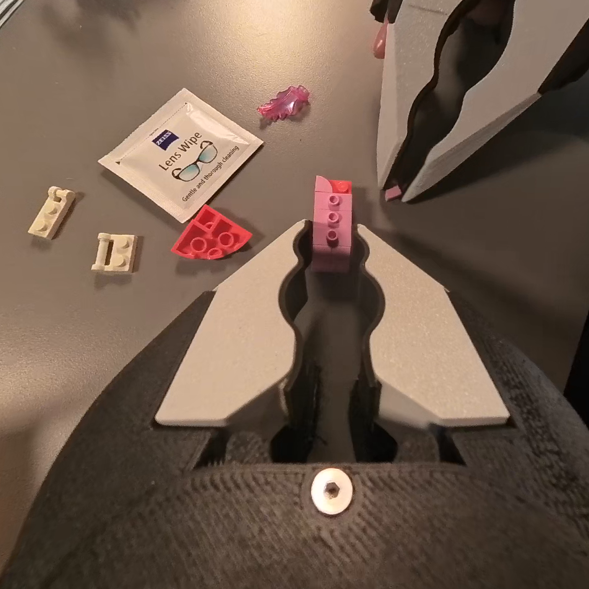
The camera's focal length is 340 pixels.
[request] Camera-to-point at x=59, y=257 range? Roughly is fine.
[reply] 15 centimetres.
[request] Camera-to-point at x=328, y=359 range? Roughly is fine.
[reply] 14 centimetres.
[request] Camera-to-point at x=412, y=152 range? Roughly is fine.
[reply] 16 centimetres.
